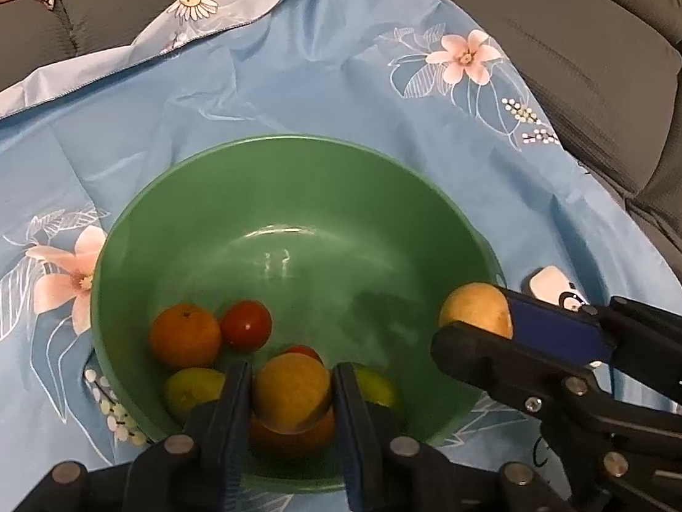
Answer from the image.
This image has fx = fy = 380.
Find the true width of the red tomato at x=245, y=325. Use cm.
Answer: ~3.0 cm
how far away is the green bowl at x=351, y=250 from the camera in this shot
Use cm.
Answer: ~26.8 cm
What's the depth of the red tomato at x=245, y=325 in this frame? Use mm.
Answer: ~212 mm
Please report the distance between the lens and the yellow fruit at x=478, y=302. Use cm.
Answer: ~11.0 cm
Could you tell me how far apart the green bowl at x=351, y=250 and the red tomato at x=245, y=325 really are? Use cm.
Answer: ~10.0 cm
